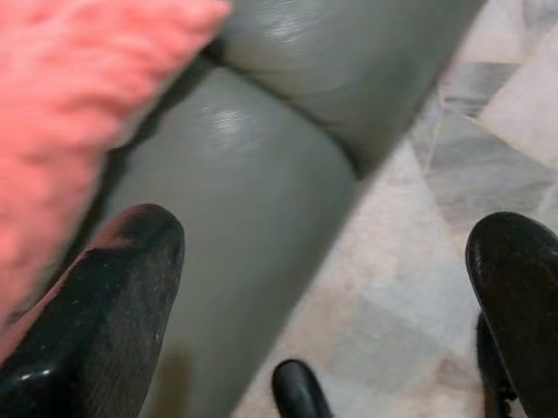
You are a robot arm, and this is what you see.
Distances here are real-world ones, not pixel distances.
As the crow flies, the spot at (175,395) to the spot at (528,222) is 23.9 cm.
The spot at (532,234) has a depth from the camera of 8.5 cm.
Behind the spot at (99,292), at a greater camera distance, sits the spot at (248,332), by 23.6 cm.
